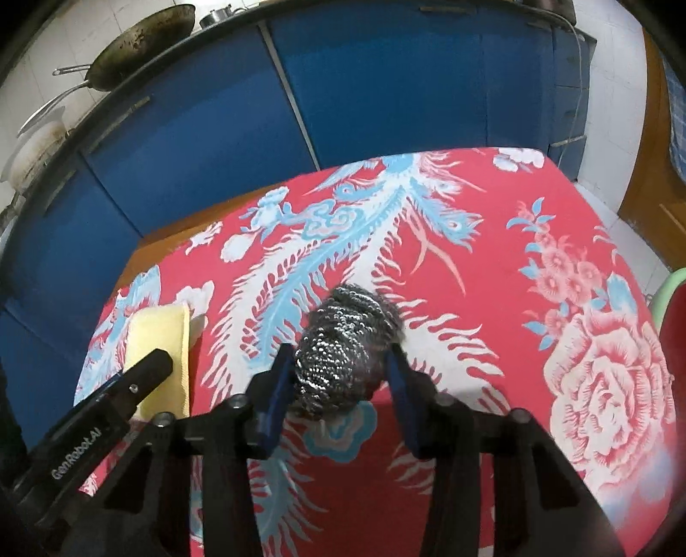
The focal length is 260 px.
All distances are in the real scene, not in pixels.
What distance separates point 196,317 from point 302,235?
109 millimetres

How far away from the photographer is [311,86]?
35.7cm

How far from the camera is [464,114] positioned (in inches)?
18.85

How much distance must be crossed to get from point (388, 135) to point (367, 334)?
0.490m

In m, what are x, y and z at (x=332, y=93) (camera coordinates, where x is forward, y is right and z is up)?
(0.377, -0.015, 0.338)

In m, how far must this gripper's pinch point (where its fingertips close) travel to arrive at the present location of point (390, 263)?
0.067

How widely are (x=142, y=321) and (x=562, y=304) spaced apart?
0.271 metres

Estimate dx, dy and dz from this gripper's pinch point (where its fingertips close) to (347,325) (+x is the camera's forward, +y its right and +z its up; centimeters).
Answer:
(-1.0, 0.2, 1.8)

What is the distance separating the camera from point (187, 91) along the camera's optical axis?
28.0 centimetres

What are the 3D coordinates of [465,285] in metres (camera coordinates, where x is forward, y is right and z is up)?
(0.139, 0.071, -0.001)

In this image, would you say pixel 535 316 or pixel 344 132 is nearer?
pixel 535 316

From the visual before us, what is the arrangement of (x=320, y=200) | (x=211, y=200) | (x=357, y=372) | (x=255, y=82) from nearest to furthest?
(x=357, y=372), (x=320, y=200), (x=255, y=82), (x=211, y=200)

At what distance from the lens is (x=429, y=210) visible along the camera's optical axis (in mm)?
184

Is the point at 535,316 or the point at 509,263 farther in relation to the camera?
the point at 509,263

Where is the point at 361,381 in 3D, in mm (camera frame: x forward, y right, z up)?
(111, 9, -43)

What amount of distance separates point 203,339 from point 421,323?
0.489 ft

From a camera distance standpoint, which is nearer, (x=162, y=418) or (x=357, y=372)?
(x=162, y=418)

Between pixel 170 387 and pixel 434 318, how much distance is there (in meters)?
0.167

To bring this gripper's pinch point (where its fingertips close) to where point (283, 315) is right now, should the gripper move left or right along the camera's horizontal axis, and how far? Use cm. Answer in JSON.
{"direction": "left", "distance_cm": 3.8}

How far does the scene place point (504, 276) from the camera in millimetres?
135

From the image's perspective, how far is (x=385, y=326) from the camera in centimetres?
12.2

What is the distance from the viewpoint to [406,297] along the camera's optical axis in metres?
0.147

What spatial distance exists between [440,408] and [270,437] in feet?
0.176

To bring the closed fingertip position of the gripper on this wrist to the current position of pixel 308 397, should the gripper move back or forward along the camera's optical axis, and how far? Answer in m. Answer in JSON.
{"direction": "back", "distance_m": 0.022}

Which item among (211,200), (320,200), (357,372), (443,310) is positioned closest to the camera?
(357,372)

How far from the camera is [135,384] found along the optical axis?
0.337ft

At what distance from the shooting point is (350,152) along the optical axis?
0.477m
